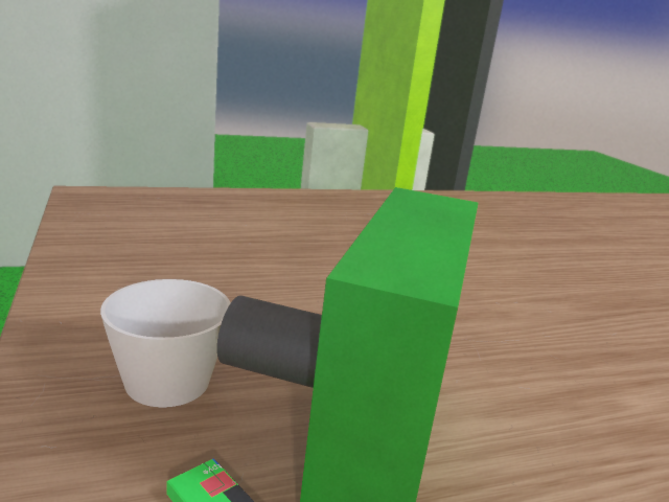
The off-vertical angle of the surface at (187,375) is 13°.
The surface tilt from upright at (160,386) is 13°.
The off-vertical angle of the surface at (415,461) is 0°.
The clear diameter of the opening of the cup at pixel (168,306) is 8.1 cm.
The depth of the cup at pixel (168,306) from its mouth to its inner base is 5.3 cm.
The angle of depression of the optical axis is 22°.
